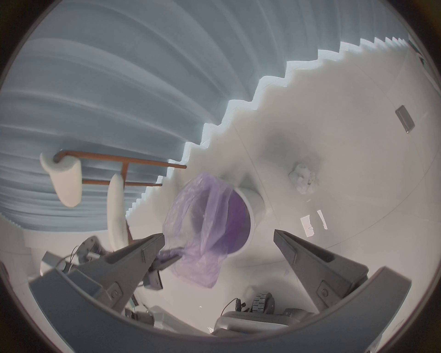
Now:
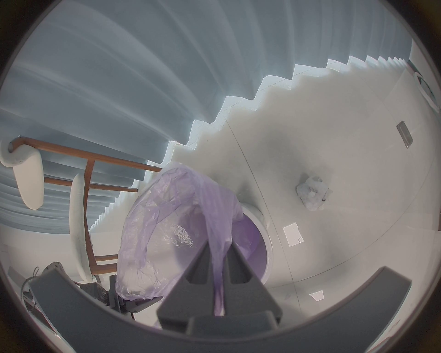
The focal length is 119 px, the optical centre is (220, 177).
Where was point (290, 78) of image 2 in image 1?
[283, 76]
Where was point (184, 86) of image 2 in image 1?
[192, 101]
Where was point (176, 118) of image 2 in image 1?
[189, 124]
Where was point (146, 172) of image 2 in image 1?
[168, 168]
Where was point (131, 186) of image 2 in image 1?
[156, 181]
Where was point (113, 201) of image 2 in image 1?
[140, 197]
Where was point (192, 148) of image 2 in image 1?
[205, 146]
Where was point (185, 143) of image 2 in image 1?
[198, 143]
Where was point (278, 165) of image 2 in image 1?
[274, 156]
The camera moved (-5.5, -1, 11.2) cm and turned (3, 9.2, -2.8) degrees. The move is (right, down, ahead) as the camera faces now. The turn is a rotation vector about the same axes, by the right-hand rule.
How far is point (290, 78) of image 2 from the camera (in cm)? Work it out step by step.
Match in image 1: (283, 76)
Lens distortion: too large to triangulate
Depth by eye ≈ 37.9 cm
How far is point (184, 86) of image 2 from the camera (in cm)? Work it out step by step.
Match in image 1: (192, 101)
Lens distortion: too large to triangulate
Depth by eye ≈ 30.8 cm
